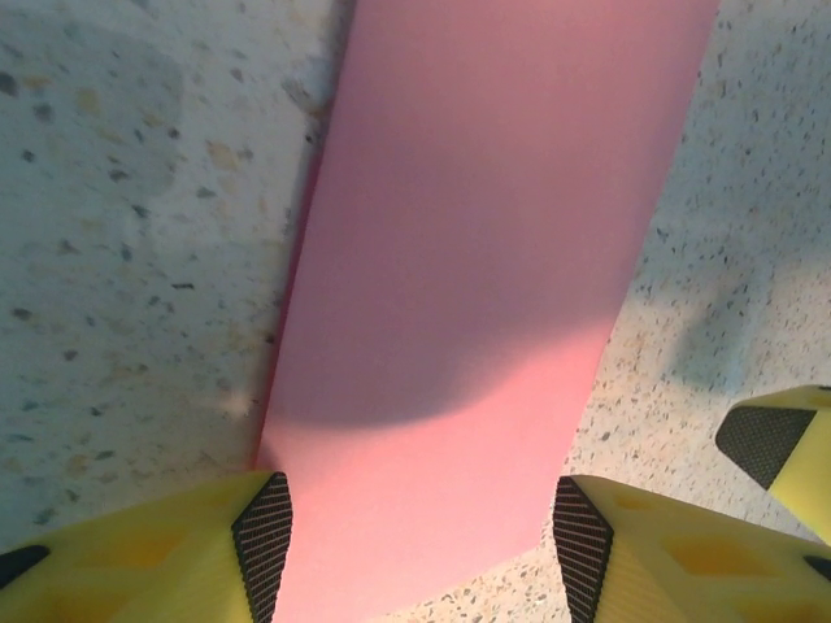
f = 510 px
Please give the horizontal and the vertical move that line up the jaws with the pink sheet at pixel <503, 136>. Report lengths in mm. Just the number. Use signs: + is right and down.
(+16, -57)
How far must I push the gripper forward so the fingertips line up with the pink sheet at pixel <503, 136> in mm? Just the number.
43
